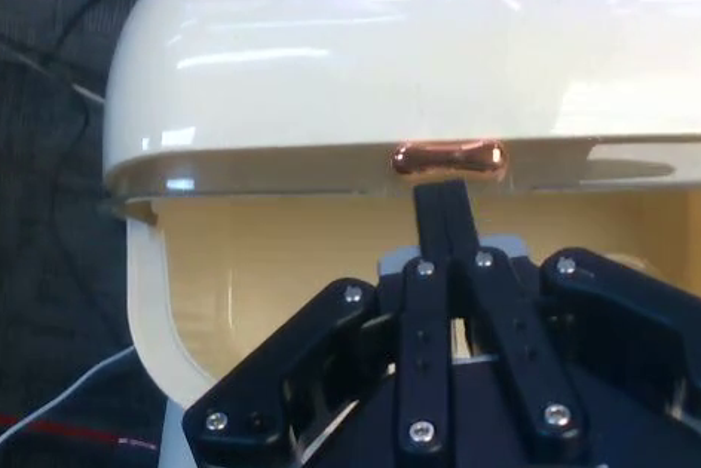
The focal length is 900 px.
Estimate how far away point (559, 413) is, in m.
0.14
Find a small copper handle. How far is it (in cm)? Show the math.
Pixel: (478, 161)
Edges: (392, 160), (507, 160)
Size in the image = 507 - 392 = 115 px
Real size ≈ 4.3 cm
Depth = focal length · real size / size in the image = 900 · 4.3 / 115 = 33.7 cm
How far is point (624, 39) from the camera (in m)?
0.34
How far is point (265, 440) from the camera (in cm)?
16.1
